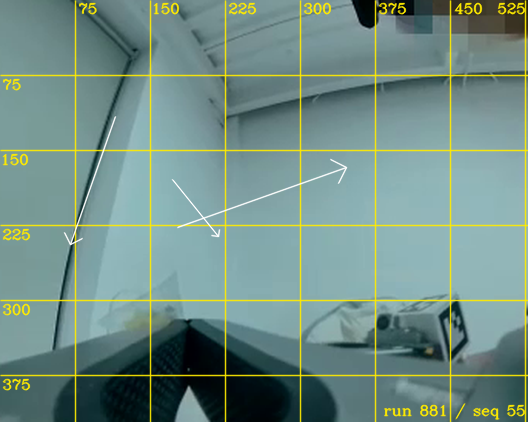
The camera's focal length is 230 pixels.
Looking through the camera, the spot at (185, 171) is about 1.34m away.
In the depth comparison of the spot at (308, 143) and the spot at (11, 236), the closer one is the spot at (11, 236).
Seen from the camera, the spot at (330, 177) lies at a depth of 1.76m.
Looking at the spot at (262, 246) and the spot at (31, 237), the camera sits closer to the spot at (31, 237).
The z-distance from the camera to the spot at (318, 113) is 1.95m.
